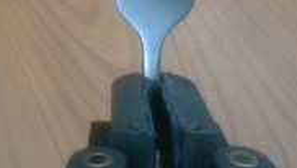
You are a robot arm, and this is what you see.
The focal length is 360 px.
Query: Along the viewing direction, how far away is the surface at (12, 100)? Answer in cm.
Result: 21.3 cm
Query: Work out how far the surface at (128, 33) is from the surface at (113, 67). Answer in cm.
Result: 2.4 cm
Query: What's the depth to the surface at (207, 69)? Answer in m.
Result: 0.211 m
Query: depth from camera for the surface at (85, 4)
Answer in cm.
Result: 23.1 cm
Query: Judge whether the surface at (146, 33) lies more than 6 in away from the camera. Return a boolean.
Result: false
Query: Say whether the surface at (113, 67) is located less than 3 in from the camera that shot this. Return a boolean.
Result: false
